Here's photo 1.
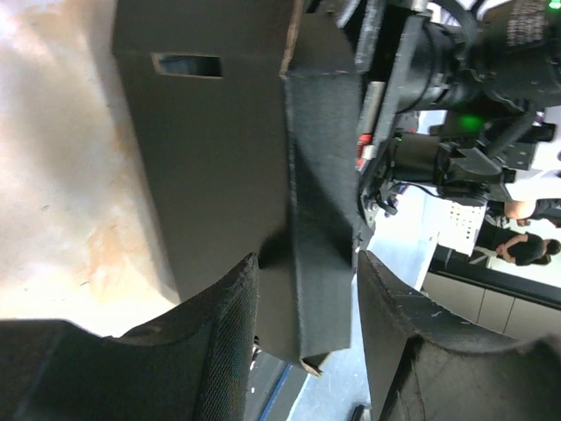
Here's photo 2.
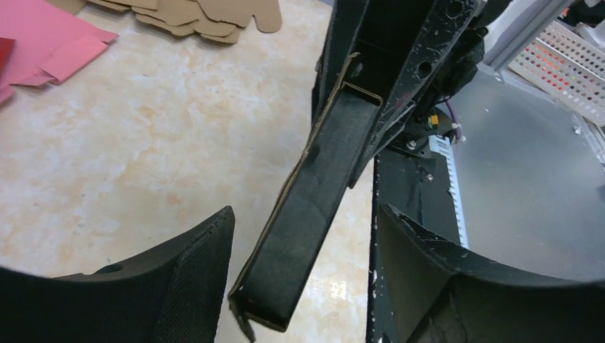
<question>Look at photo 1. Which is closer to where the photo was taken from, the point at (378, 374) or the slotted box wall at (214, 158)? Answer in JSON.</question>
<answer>{"estimate": "point at (378, 374)"}</answer>
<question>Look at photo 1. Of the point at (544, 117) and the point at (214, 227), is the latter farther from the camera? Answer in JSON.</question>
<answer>{"estimate": false}</answer>
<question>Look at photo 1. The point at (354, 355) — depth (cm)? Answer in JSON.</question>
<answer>{"estimate_cm": 53.4}</answer>
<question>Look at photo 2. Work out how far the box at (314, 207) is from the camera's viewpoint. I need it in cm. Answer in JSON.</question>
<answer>{"estimate_cm": 14.4}</answer>
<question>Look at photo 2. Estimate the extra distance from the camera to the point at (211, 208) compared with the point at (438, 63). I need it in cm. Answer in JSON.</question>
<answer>{"estimate_cm": 12.5}</answer>
